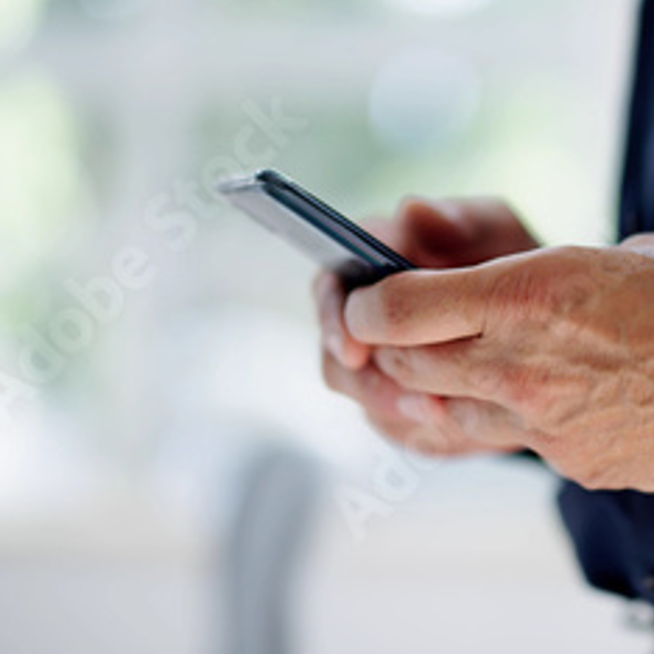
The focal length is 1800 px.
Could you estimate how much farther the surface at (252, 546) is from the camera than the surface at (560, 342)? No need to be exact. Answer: 18cm.
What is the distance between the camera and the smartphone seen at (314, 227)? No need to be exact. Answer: 63cm.
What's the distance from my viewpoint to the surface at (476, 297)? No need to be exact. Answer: 60cm.
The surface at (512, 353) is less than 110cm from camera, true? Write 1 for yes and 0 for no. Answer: 1
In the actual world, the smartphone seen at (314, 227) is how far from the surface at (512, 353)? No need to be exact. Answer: 8cm.
